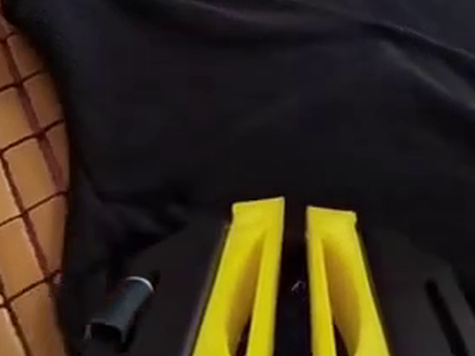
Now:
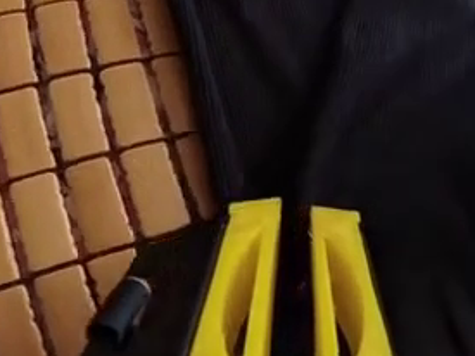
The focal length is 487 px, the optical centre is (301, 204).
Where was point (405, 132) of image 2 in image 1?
out of view
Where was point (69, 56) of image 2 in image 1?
out of view
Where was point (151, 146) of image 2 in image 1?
out of view
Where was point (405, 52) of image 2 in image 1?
out of view
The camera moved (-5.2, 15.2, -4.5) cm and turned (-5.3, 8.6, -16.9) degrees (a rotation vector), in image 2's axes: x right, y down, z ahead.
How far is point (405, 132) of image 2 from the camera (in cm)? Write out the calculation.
Match in image 1: out of view, so can't triangulate
Depth by eye ≈ 23.2 cm
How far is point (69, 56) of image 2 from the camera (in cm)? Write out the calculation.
Match in image 1: out of view, so can't triangulate
Depth by eye ≈ 19.0 cm
